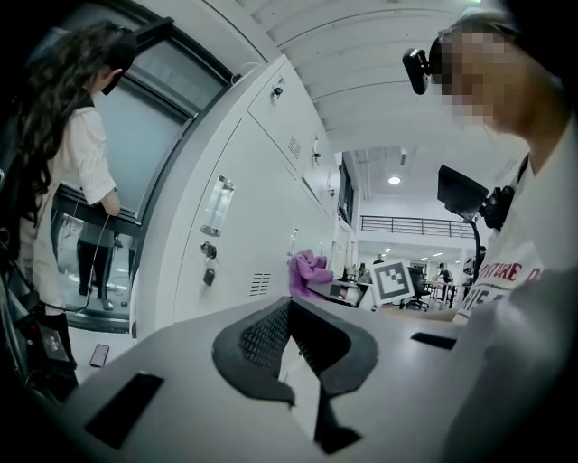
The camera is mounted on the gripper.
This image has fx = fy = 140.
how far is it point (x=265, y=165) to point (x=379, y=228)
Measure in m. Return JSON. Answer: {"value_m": 7.16}
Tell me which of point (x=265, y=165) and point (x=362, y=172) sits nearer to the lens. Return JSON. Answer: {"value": "point (x=265, y=165)"}
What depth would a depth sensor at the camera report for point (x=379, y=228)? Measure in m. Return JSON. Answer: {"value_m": 5.94}
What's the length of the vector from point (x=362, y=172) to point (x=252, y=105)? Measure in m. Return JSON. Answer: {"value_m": 6.13}
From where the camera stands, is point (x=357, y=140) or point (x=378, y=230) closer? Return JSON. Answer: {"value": "point (x=357, y=140)"}
